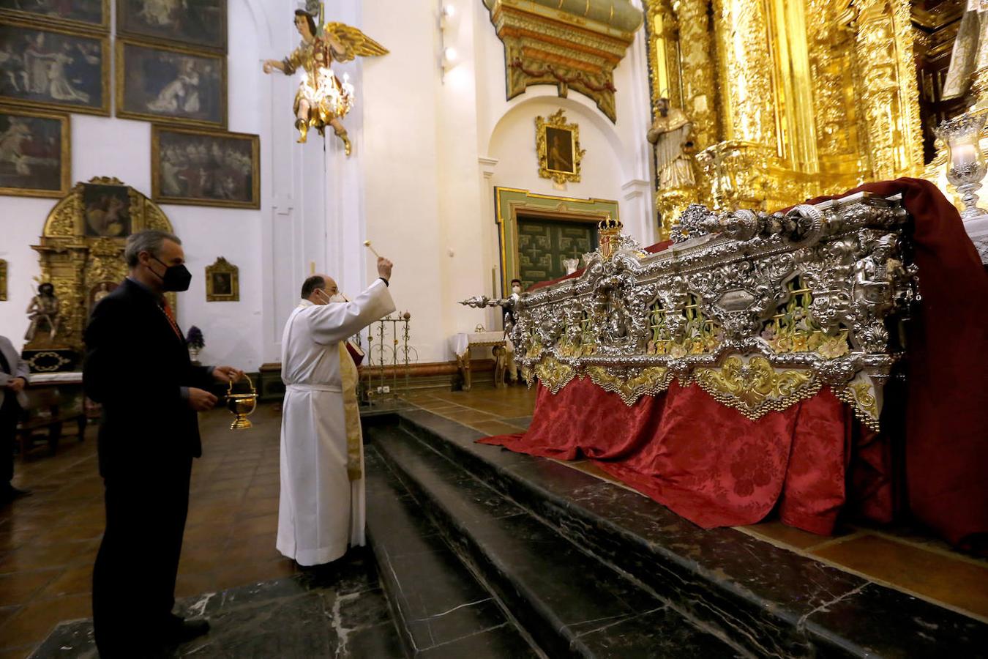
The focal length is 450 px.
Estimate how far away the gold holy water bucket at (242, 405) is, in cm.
201.2
